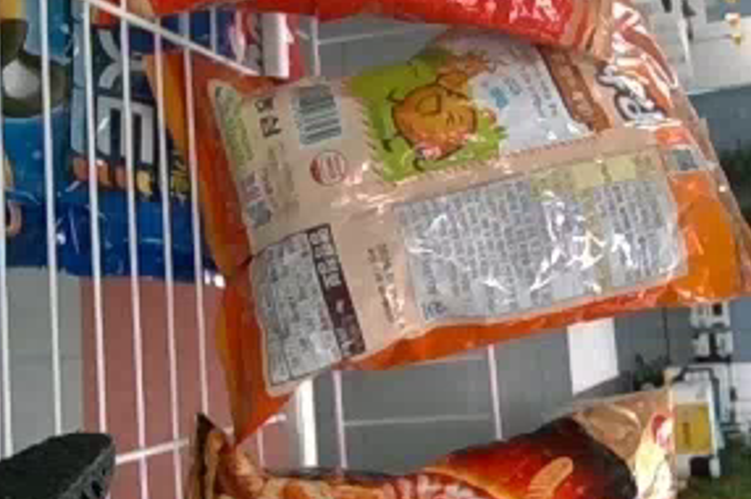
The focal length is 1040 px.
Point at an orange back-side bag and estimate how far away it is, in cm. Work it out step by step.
Position in the image: (476, 193)
Edges: (210, 243), (691, 112)
Apparent size = sqrt((691 - 210)^2 + (243 - 112)^2) = 499 px
Actual size ≈ 21.3 cm
Depth = focal length * actual size / apparent size = 1040 * 21.3 / 499 = 44.4 cm
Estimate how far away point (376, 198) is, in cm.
39.9
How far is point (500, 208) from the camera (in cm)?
41.1
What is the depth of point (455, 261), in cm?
40.4
